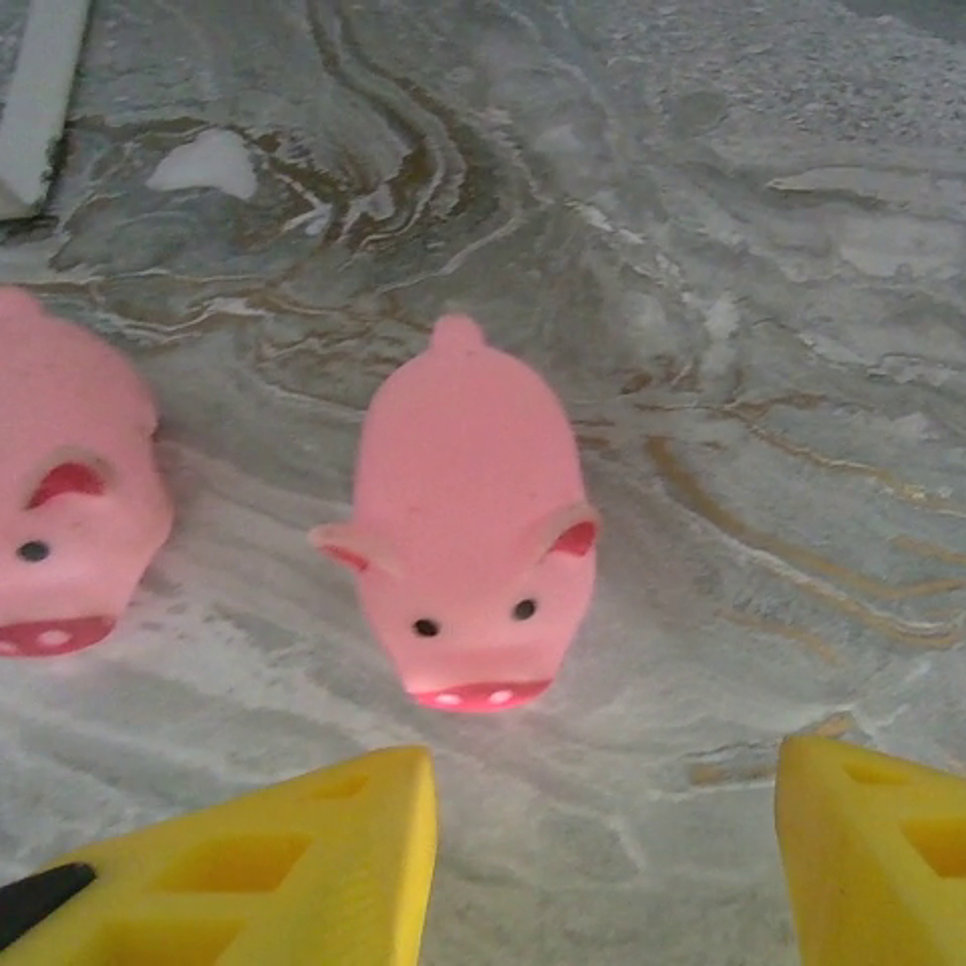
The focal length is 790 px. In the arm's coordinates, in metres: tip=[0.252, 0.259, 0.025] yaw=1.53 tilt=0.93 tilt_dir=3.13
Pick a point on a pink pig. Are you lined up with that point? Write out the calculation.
Pink pig: at (471, 530)
Where the gripper would land if it went straight down: (611, 791)
Gap right in the image ≈ -0.014 m
Gap up in the image ≈ 0.024 m
Image right, in the arm's axes = (cos(yaw), sin(yaw)) = (cos(1.53), sin(1.53)) = (0.041, 0.999)
Image up, in the arm's axes = (-sin(yaw), cos(yaw)) = (-0.999, 0.041)
Move = gap right × image right + gap up × image up = -0.014 × (0.041, 0.999) + 0.024 × (-0.999, 0.041) = (-0.025, -0.013) m
Target = tip + move = (0.252, 0.259) + (-0.025, -0.013) = (0.227, 0.246) m
Distance to move = √((-0.025)² + (-0.013)²) = 0.028 m
Lined up (within 0.02 m)? 0.028 ≥ 0.02, so no
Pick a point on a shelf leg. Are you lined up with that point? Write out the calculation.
Shelf leg: at (33, 101)
Where the gripper would land if it went straight down: (611, 791)
Gap right in the image ≈ -0.114 m
Gap up in the image ≈ 0.132 m
Image right, in the arm's axes = (cos(yaw), sin(yaw)) = (cos(1.53), sin(1.53)) = (0.041, 0.999)
Image up, in the arm's axes = (-sin(yaw), cos(yaw)) = (-0.999, 0.041)
Move = gap right × image right + gap up × image up = -0.114 × (0.041, 0.999) + 0.132 × (-0.999, 0.041) = (-0.137, -0.108) m
Target = tip + move = (0.252, 0.259) + (-0.137, -0.108) = (0.115, 0.151) m
Distance to move = √((-0.137)² + (-0.108)²) = 0.174 m
Lined up (within 0.02 m)? 0.174 ≥ 0.02, so no
